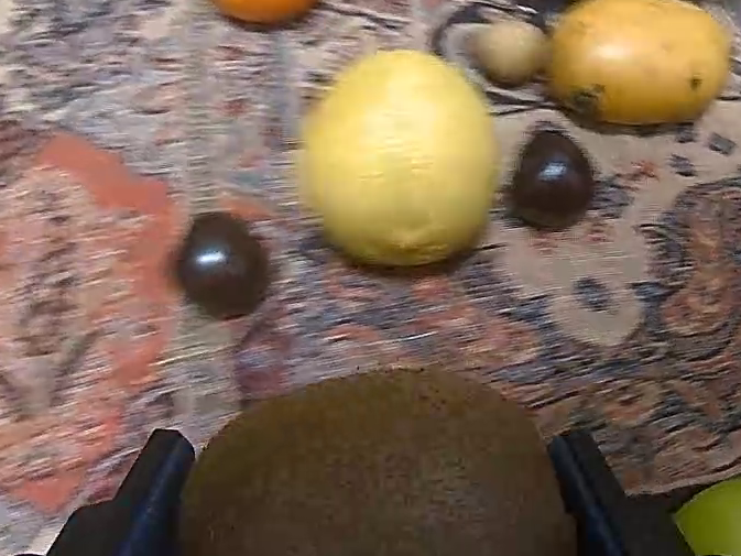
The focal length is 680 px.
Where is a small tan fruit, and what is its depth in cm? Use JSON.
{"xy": [512, 52], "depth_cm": 21.7}
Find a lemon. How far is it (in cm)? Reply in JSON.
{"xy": [396, 160], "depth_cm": 16.4}
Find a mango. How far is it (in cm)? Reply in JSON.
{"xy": [636, 61], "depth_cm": 19.5}
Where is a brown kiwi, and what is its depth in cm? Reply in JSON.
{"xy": [378, 540], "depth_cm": 8.3}
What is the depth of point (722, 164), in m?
0.214
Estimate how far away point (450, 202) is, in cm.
16.9
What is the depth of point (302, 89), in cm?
23.0
